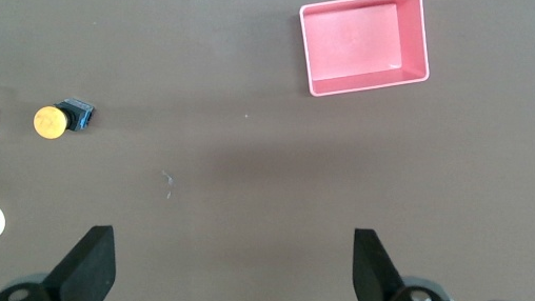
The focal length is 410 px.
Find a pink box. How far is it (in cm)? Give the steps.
Pixel: (368, 85)
Edges: (305, 51), (424, 35)
Span in pixels = sqrt((424 - 305)**2 + (51 - 35)**2) = 120 px
Real span ~ 15.2 cm
Depth = focal length * real span / span in pixels = 410 * 15.2 / 120 = 51.9 cm
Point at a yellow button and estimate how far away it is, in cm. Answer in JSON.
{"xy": [51, 120], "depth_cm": 48.1}
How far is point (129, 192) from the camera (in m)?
0.577
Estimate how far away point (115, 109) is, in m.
0.560
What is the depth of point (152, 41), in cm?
54.7
